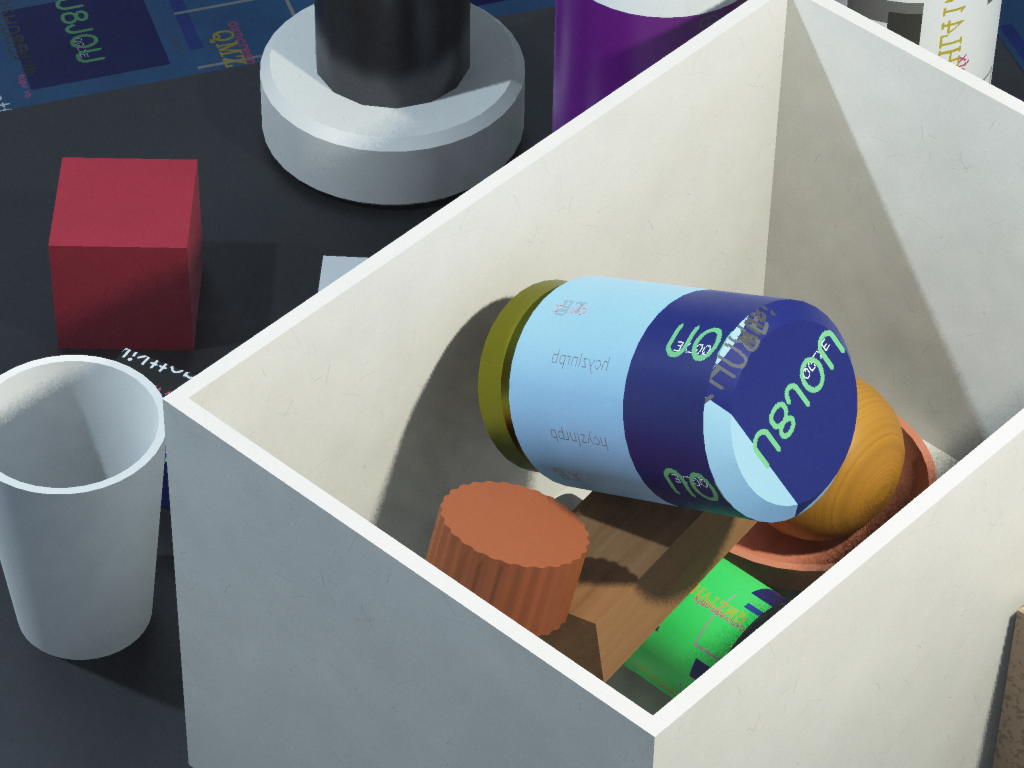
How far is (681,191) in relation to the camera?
4.179 feet

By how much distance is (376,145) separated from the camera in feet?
4.63

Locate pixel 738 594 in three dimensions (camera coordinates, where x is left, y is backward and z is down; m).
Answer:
(-0.076, -1.205, 0.070)

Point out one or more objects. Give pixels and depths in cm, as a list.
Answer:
- jar (671, 394): 111.8 cm
- block (126, 253): 133.8 cm

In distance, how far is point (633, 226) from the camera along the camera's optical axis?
4.134ft

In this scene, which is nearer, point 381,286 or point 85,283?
point 381,286

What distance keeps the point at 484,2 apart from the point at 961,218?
61.62 inches

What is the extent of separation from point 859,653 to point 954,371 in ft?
0.79

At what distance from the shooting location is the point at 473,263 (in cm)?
119.2

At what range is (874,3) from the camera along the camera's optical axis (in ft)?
4.44

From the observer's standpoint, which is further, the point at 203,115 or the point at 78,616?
the point at 203,115

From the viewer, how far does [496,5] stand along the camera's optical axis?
2.79 meters

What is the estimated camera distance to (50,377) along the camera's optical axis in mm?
1234

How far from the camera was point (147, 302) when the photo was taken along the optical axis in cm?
135.5

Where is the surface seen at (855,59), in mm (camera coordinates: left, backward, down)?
(-120, -1256, -113)

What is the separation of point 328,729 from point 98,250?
0.893ft

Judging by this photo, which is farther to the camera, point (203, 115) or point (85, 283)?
point (203, 115)

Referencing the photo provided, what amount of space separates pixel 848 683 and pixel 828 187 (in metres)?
0.27
